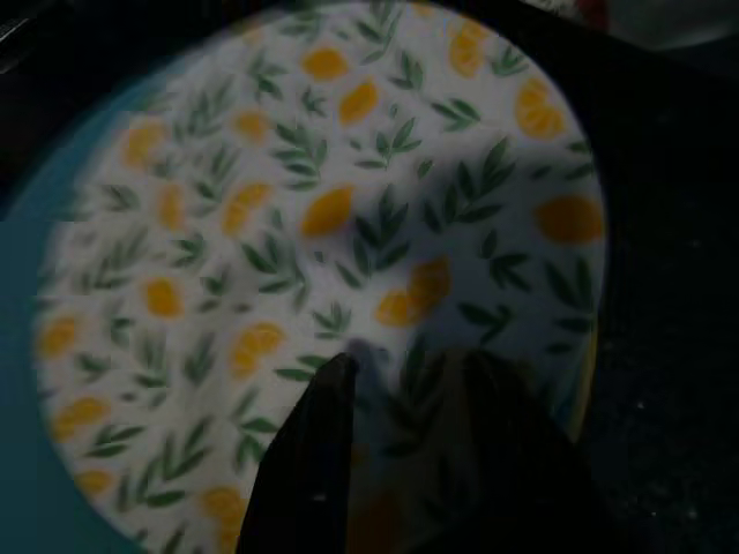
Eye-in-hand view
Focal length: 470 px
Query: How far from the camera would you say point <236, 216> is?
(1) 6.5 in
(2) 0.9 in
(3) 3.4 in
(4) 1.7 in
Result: 1
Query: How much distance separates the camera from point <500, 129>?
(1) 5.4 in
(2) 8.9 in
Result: 1
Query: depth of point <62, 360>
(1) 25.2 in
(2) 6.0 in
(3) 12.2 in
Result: 2
